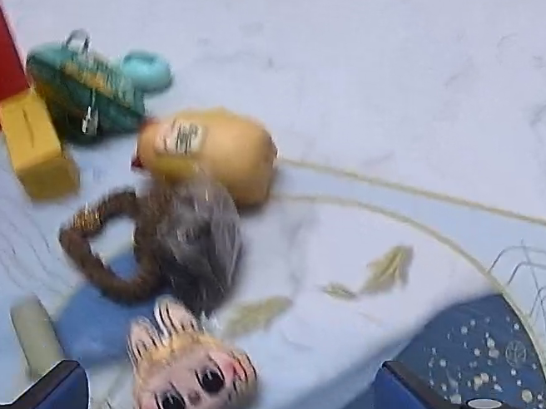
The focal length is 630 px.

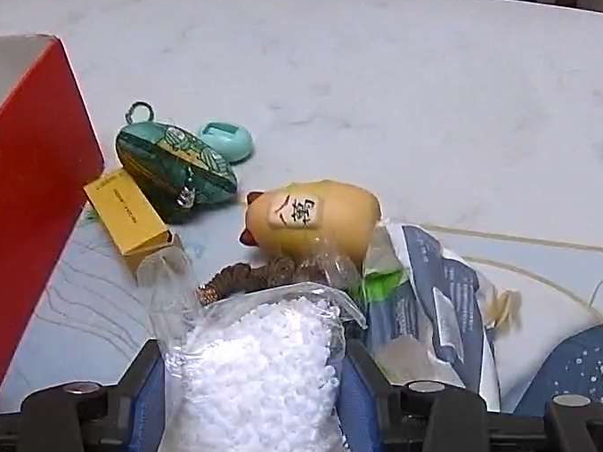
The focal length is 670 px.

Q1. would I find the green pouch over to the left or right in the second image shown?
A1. left

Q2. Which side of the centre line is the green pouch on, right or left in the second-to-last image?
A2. left

